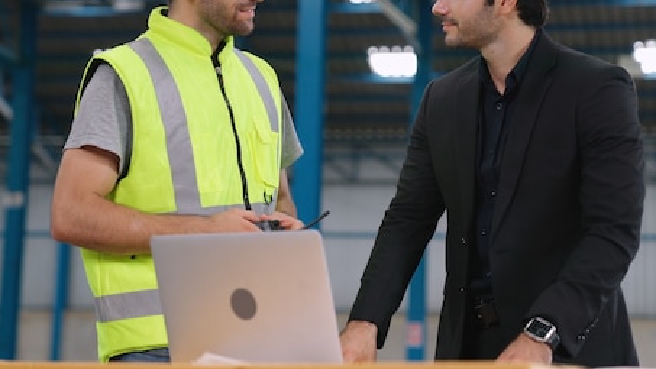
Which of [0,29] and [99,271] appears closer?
[99,271]

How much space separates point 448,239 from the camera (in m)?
4.10

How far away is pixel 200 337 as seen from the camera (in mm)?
2986

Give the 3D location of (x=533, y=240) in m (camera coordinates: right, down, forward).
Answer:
(0.62, 0.17, 3.86)

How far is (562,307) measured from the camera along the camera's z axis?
350cm

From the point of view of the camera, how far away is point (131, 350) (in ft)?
12.8

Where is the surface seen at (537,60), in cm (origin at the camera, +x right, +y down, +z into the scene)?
(66, -39, 402)

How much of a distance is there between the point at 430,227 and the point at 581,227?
603 millimetres

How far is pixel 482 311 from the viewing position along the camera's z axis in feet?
12.9

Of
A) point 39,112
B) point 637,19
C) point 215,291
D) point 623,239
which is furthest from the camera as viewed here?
point 39,112

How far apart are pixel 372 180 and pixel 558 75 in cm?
2631

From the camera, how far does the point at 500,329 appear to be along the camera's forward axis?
12.7 feet

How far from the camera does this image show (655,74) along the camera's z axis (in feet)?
80.4

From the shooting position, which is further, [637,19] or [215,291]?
[637,19]

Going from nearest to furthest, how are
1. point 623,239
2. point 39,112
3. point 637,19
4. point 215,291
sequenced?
point 215,291
point 623,239
point 637,19
point 39,112

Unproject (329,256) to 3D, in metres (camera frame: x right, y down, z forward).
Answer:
(0.04, 1.69, 30.29)

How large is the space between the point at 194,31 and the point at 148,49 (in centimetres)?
17

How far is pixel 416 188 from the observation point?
428 cm

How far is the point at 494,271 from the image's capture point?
3868mm

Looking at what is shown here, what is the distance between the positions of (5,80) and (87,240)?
79.6 feet

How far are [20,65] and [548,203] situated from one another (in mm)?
19722

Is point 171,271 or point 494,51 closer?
point 171,271

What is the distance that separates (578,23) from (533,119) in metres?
19.4
